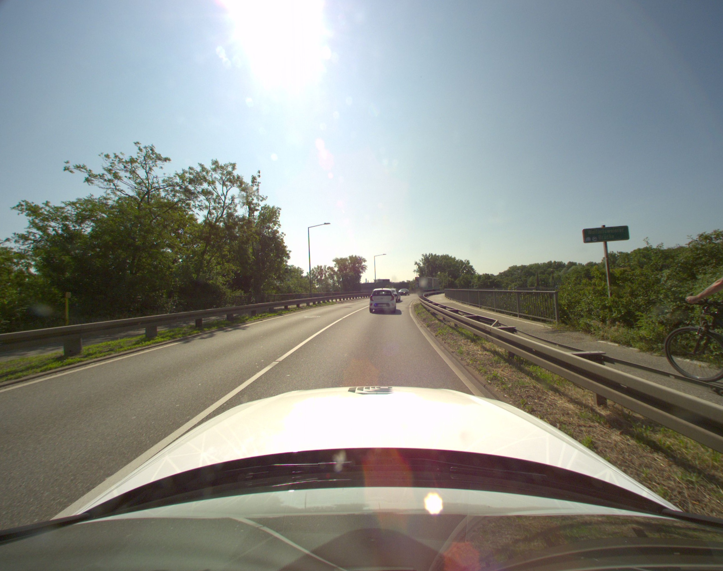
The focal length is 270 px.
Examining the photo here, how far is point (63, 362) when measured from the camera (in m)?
5.28

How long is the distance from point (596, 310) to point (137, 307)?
17.0 metres

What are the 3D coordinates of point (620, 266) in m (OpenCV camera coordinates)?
(6.50, -0.44, 6.93)

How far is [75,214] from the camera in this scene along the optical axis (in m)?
11.5

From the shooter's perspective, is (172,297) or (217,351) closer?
(217,351)

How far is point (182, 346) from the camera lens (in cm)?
703

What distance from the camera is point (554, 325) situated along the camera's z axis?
7.51 meters

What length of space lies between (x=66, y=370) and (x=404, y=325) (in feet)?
29.4

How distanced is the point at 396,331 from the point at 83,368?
7.49 meters

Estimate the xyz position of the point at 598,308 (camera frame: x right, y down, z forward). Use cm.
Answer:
(557, 59, 650)

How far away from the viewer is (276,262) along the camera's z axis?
23.0m

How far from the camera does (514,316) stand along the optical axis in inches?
408

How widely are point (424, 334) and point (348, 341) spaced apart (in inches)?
96.6

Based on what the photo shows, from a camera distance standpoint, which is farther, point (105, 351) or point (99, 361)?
point (105, 351)

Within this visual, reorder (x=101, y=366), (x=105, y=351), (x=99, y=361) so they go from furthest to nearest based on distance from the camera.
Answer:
(x=105, y=351) → (x=99, y=361) → (x=101, y=366)

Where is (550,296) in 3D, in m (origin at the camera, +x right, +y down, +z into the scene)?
(5.55, 0.37, 8.17)

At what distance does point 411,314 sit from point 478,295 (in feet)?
13.1

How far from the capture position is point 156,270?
48.0 ft

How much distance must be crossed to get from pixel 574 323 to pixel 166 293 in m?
18.8

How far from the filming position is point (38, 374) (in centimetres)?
472

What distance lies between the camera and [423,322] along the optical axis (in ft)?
36.4

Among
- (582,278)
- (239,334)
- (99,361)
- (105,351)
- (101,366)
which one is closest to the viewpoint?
(101,366)

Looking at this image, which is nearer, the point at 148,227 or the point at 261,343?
the point at 261,343
